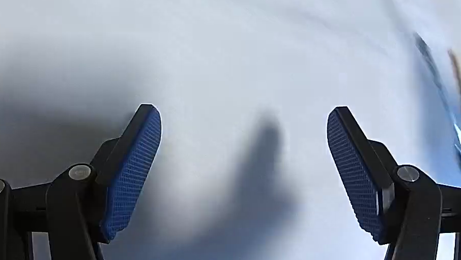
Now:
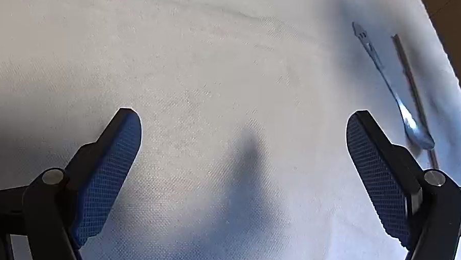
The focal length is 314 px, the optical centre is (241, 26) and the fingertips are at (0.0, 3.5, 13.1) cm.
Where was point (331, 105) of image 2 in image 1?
[394, 121]
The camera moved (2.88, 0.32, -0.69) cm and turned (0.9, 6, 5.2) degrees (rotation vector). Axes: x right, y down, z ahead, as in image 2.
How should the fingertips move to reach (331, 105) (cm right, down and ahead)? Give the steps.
Same point in image 1: (394, 121)
Lens distortion: too large to triangulate
Depth by eye ≈ 21.1 cm
Right of the camera ≈ 6.4 cm
Down from the camera ≈ 5.6 cm
Offset = (right, down, depth) − fingertips = (6.4, 5.6, 21.1) − (0.0, 3.5, 13.1) = (6.4, 2.1, 8.0) cm
Between the fingers? no
